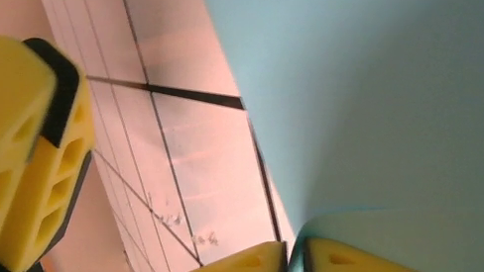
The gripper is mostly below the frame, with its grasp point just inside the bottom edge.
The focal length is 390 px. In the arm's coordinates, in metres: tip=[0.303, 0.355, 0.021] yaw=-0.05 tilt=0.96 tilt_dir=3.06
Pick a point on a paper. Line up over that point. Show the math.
Paper: pixel (418, 52)
Going straight down, the gripper lands at: (325, 244)
Gap right in the picture ~ 0.021 m
Gap up in the picture ~ 0.054 m
Picture right, in the arm's axes = (cos(yaw), sin(yaw)) = (cos(-0.05), sin(-0.05)) = (0.999, -0.050)
Picture up, in the arm's axes = (-sin(yaw), cos(yaw)) = (0.050, 0.999)
Move = gap right * picture right + gap up * picture up = 0.021 * (0.999, -0.050) + 0.054 * (0.050, 0.999) = (0.024, 0.053) m
Goal = tip + move = (0.303, 0.355) + (0.024, 0.053) = (0.327, 0.408) m
Distance to move = sqrt(0.024**2 + 0.053**2) = 0.058 m
Lined up already (within 0.02 m)? 0.058 >= 0.02, so no
